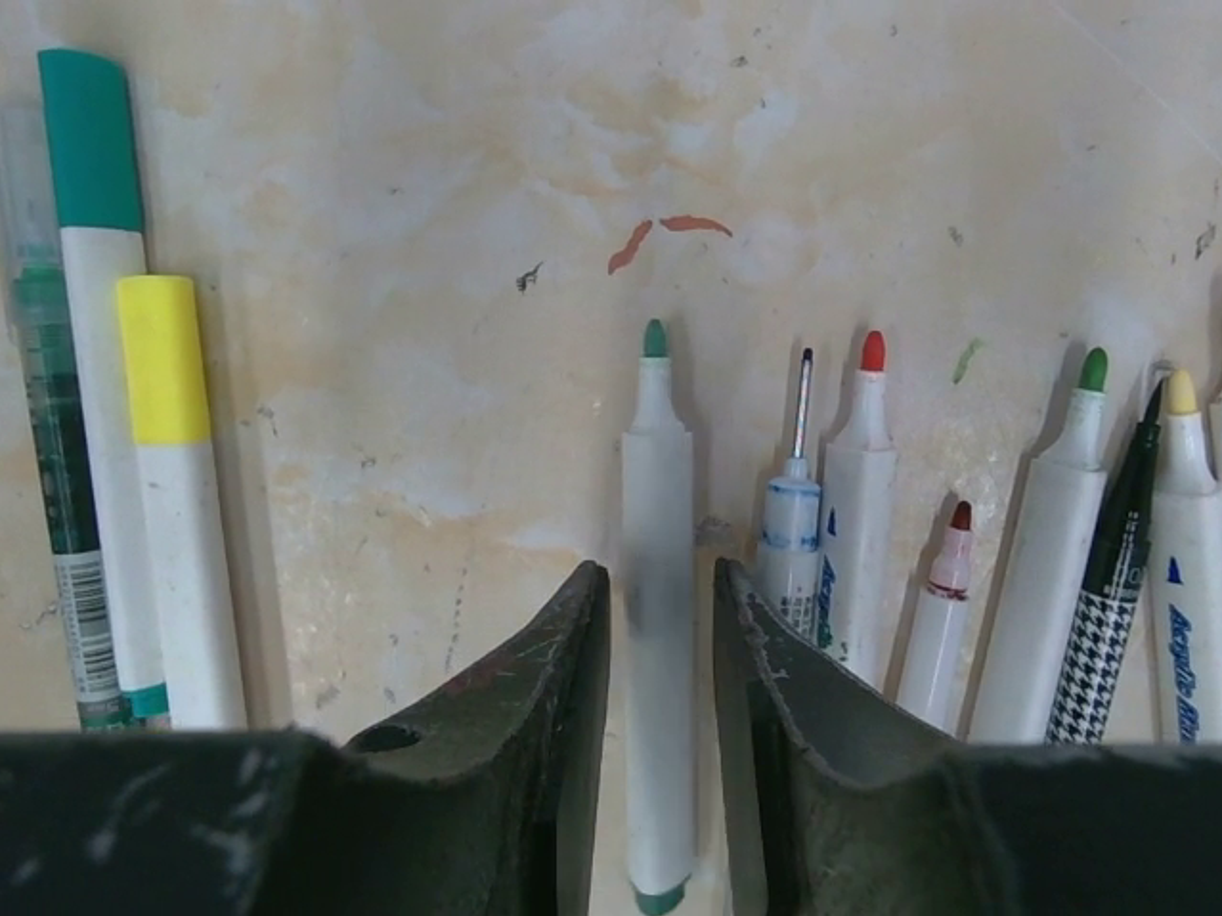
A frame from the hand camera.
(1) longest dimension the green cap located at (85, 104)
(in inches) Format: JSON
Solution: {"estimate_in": 1.2}
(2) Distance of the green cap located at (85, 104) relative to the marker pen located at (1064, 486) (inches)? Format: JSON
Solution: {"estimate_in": 7.3}
